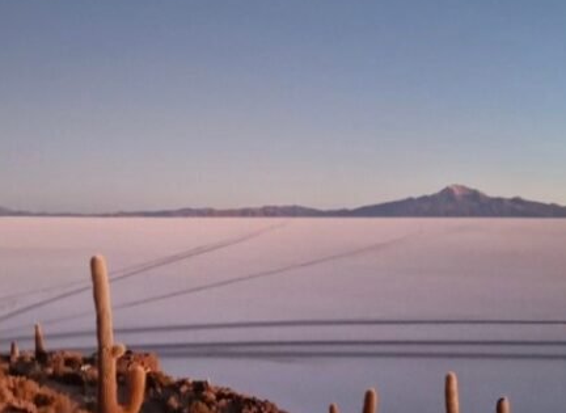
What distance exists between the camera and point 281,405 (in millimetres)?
25700

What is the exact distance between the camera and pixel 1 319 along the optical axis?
3948 centimetres

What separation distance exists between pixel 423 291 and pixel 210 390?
125 ft

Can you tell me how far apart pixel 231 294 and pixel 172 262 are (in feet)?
70.7

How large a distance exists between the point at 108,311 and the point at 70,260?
60365 millimetres

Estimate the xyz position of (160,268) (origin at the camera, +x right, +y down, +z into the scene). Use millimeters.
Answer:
(-11634, 5893, 68856)

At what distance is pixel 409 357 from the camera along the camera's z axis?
34.9 m

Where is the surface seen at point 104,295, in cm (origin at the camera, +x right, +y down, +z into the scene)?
(-275, 138, 1111)

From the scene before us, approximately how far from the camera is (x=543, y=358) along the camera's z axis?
34.6 metres

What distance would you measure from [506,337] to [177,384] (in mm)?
24442

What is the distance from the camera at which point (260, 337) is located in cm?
3896

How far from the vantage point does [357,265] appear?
7550 centimetres

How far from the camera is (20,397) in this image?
14114 millimetres

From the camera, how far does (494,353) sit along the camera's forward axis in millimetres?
35931

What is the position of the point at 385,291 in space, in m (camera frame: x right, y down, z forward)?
(7.61, 6.50, 56.11)

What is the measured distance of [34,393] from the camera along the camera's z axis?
48.3 feet
